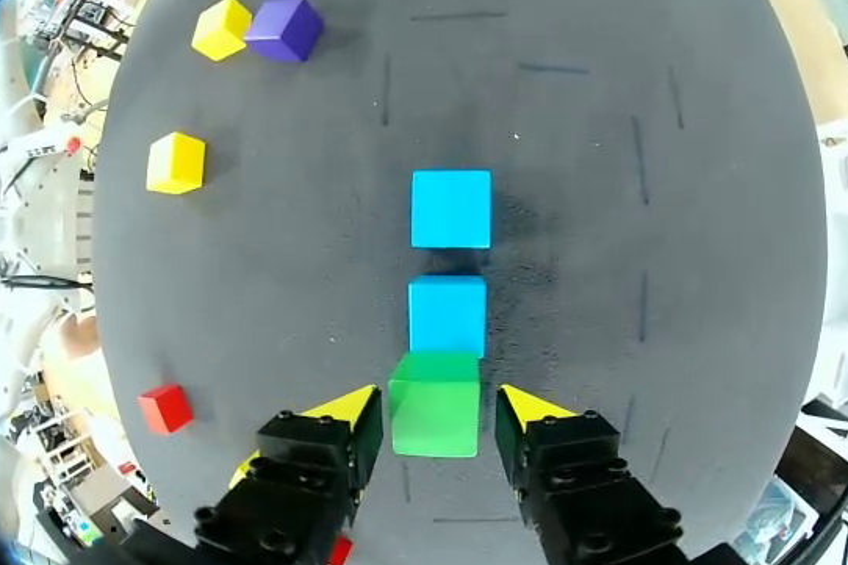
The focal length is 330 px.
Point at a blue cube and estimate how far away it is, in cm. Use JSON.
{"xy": [451, 199], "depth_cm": 12.3}
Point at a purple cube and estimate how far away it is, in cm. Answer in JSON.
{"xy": [285, 32], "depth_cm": 12.3}
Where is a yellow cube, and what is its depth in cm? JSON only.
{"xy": [177, 157], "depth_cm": 13.6}
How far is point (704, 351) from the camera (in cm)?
14.7
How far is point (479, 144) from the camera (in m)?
0.149
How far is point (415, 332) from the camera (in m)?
0.129
